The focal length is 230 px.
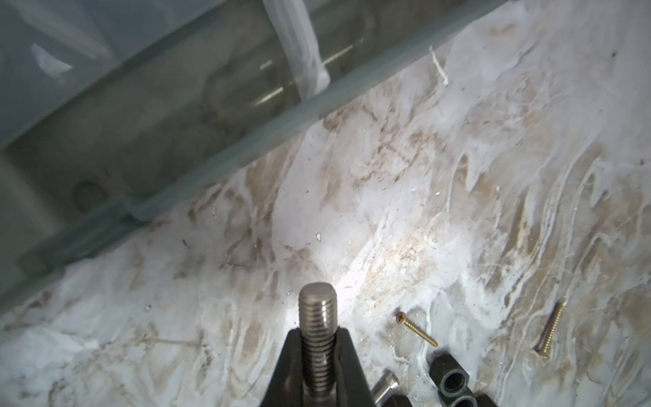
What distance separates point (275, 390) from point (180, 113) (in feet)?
0.394

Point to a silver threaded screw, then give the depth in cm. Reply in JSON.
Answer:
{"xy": [318, 314], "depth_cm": 8.7}

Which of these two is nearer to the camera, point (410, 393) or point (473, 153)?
point (473, 153)

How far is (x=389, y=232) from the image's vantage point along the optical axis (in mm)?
140

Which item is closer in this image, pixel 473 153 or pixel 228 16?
pixel 228 16

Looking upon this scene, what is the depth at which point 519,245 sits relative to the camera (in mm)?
153

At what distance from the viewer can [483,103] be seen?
13.3 centimetres

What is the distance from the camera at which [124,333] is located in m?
0.130

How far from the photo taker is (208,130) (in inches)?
4.62

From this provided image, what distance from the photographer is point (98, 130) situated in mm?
111

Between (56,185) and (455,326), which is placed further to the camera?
(455,326)

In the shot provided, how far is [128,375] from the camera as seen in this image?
135 mm

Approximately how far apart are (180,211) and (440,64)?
0.525ft

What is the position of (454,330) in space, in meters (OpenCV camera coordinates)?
(0.092, 0.075, 0.158)

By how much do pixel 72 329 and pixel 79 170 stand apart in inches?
3.26

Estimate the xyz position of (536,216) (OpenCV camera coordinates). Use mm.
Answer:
(142, 2, 151)

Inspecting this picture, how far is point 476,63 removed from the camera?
0.423 feet

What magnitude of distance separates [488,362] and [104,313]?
0.250 meters
